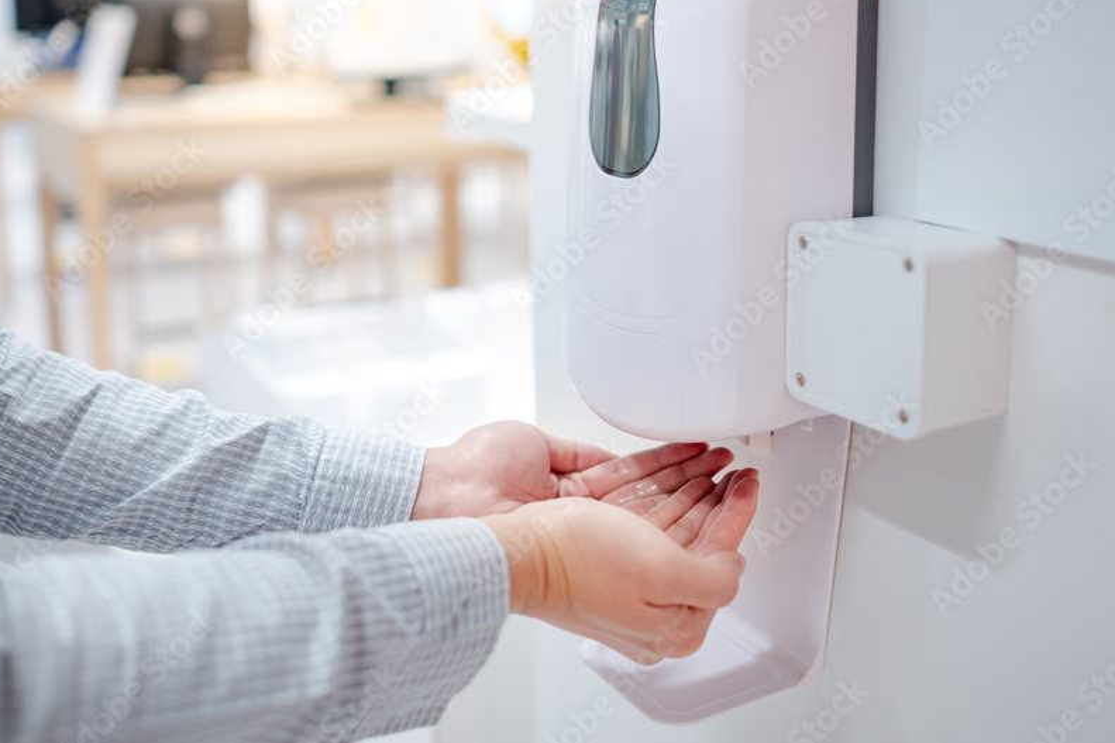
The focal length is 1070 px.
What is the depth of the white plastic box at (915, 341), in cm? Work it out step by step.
Edge pixels: (786, 327), (1011, 327)
Physical size: about 10.8 cm
Size in the image = 1011 - 786 = 225 px
Distance = focal length * physical size / size in the image = 1070 * 10.8 / 225 = 51.4 cm
